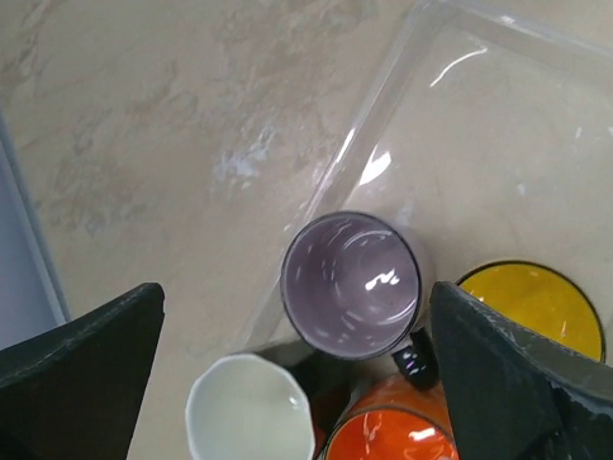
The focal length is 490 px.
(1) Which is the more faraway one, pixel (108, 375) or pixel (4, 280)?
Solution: pixel (4, 280)
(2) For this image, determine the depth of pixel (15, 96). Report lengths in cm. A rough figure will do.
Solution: 52
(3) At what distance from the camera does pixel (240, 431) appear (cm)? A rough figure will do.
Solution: 33
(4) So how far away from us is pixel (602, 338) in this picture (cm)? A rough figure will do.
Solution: 27
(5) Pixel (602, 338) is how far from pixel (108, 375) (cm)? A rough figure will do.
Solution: 26
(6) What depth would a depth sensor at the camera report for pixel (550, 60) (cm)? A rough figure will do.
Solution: 34
